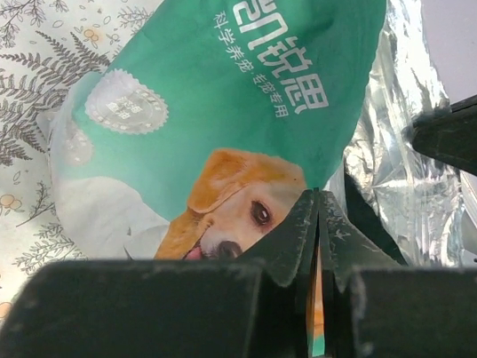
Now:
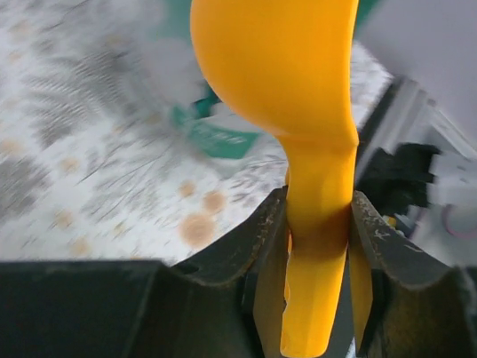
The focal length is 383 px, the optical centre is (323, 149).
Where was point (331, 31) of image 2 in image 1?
moved
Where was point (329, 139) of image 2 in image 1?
moved
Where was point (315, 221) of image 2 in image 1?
moved
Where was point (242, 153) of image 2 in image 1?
hidden
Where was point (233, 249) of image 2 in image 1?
on the gripper
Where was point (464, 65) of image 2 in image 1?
out of view
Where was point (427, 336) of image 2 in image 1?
on the gripper
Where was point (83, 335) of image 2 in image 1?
on the gripper
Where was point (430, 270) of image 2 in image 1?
on the gripper
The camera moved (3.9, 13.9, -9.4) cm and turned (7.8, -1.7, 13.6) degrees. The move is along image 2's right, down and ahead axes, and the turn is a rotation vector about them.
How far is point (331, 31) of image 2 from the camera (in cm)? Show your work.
Same point in image 1: it moved, so can't triangulate
Depth ≈ 8.6 cm
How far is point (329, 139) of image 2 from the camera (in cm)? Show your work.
Same point in image 1: it moved, so can't triangulate
Depth ≈ 11.3 cm
